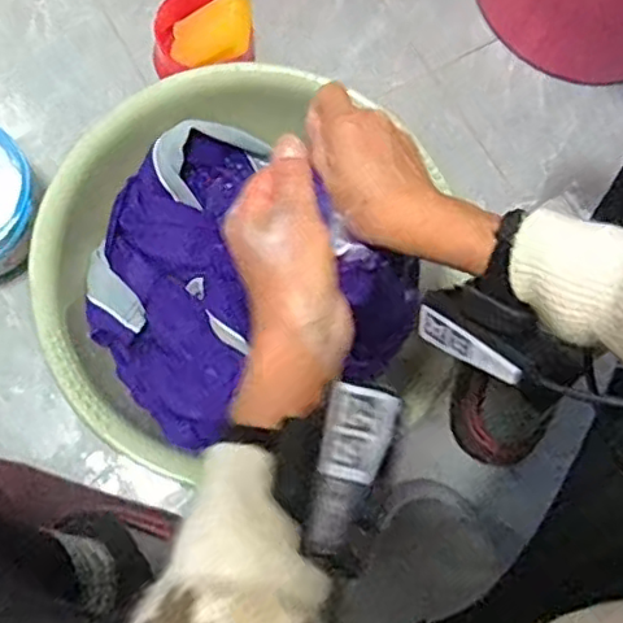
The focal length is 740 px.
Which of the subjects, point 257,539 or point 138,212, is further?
point 138,212

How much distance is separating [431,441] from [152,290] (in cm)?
29.6

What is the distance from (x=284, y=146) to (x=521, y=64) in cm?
53.5

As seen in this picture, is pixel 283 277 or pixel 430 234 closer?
pixel 283 277

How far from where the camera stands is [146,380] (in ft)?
2.094

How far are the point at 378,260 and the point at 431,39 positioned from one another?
1.611 ft

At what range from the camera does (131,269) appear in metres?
0.679

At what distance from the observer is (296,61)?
2.570 ft

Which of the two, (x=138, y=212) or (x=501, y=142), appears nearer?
(x=138, y=212)

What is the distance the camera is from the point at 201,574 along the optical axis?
11.76 inches

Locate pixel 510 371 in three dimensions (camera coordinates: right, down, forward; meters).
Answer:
(0.099, 0.027, 0.380)

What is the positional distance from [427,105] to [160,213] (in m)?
0.328

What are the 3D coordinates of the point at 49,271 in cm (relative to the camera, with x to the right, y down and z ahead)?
(-20.7, -3.4, 58.4)

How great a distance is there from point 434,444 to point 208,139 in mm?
357

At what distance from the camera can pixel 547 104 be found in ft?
2.707

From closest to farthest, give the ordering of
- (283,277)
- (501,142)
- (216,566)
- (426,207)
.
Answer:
(216,566), (283,277), (426,207), (501,142)

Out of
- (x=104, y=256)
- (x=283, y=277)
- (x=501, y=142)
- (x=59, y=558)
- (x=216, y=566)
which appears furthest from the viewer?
(x=501, y=142)

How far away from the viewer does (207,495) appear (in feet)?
1.042

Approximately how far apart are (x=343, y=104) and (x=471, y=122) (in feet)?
1.428

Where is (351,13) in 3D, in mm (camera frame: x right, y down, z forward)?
(47, -348, 814)

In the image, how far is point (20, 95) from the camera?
74.8cm

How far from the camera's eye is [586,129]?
2.732 feet

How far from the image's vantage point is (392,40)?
81.6cm
